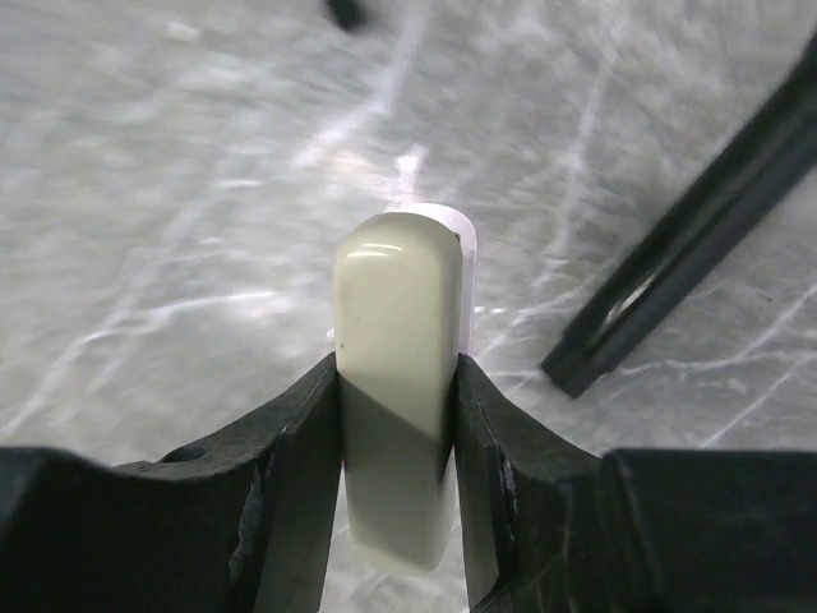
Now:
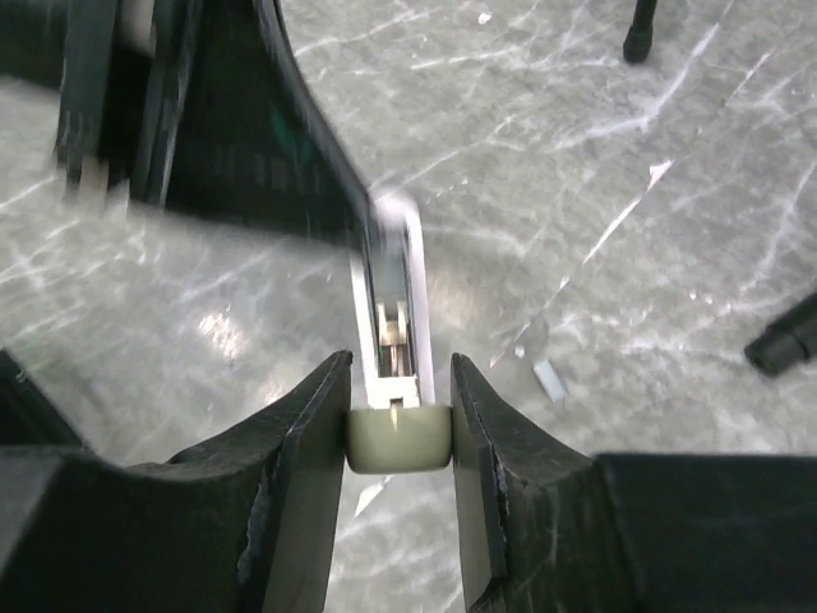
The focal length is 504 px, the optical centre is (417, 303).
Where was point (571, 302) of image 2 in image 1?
hidden
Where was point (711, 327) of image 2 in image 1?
[507, 342]
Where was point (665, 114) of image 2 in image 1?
[404, 83]
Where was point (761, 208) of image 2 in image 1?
[541, 174]
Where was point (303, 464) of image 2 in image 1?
on the gripper
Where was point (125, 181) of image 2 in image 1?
moved
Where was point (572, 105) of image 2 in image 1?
[298, 108]
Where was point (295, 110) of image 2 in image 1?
moved
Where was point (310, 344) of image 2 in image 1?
[120, 453]
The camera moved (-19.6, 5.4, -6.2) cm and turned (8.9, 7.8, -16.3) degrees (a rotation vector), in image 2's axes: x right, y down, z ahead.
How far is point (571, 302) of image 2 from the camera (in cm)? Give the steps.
In image 1: hidden, so can't triangulate
Depth by eye ≈ 34.1 cm
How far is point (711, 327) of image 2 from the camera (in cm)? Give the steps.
In image 1: (507, 342)
Lens distortion: small
With the camera's turn undone = (507, 342) rotated by (-8.9, -7.8, 16.3) degrees = (414, 435)
Parallax in x = 414 − 711 = -297 px
Pixels from centre = 414 − 417 = -3 px
Depth = (focal length × move right − pixels from centre × move ahead) / parallax = (504 × (-19.6) − (-3) × (-6.2)) / (-297) = (-9878.4 − 18.6) / (-297) = -9897 / (-297) = 33.3 cm
